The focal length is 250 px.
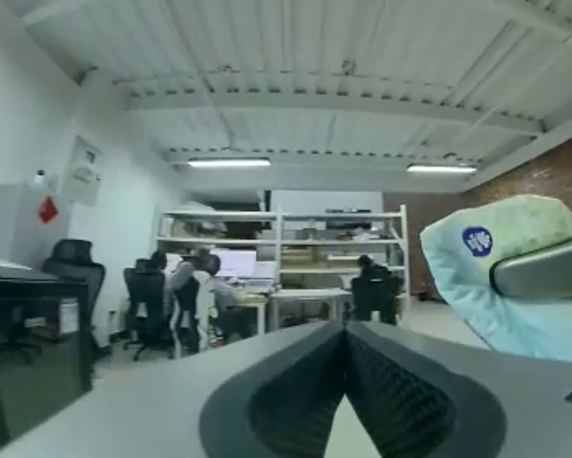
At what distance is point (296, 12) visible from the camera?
82.97 inches

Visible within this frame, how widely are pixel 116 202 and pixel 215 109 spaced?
242.3cm

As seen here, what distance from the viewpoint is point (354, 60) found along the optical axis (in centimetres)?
267.2

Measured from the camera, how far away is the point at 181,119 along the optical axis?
4.409 m

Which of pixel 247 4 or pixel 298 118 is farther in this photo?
pixel 298 118

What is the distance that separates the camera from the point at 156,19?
2.267 m

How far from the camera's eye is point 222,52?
278.8 cm

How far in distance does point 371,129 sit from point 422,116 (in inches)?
42.31

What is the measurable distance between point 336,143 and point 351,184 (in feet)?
5.456

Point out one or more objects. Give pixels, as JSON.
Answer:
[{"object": "round blue logo", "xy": [476, 242]}]

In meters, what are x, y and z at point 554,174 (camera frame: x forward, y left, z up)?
(3.042, -5.190, 0.908)

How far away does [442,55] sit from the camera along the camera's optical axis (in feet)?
7.405

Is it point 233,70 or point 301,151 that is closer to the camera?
point 233,70

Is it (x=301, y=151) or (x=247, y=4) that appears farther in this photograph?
(x=301, y=151)

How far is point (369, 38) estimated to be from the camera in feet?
7.514

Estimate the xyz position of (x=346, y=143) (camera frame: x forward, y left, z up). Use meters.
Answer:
(4.867, -1.216, 1.790)

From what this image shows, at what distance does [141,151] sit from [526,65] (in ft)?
22.788

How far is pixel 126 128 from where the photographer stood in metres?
4.232
